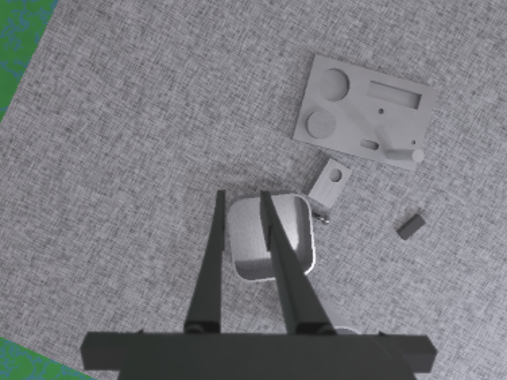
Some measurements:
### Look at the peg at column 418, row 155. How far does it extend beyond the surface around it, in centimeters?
6.4 cm

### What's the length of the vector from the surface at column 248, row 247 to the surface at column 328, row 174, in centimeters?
15.8 cm

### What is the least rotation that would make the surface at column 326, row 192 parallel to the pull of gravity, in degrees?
90°

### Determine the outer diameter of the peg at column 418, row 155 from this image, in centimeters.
1.6 cm

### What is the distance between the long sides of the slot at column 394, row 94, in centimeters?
2.3 cm

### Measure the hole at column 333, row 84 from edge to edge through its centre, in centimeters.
4.7 cm

